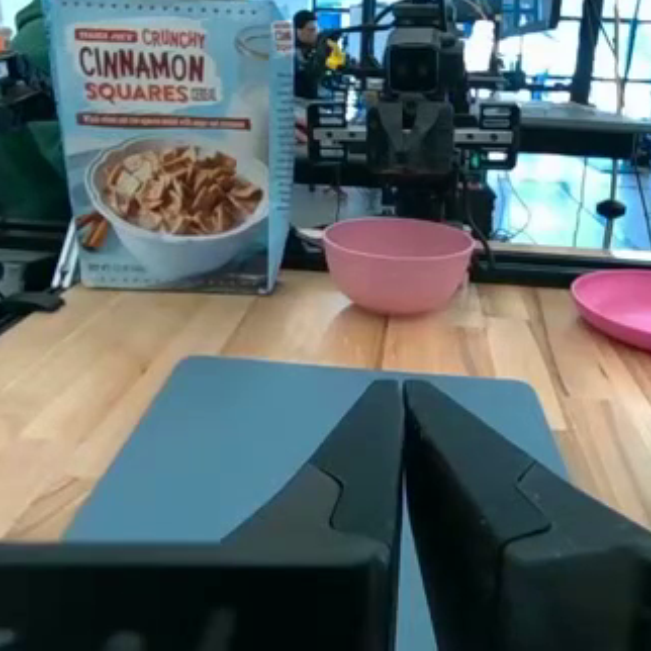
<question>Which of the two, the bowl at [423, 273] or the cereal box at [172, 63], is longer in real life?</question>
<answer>cereal box</answer>
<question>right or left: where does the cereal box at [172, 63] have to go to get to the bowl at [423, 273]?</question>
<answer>right</answer>
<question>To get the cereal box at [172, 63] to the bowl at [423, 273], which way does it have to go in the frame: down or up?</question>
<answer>down</answer>
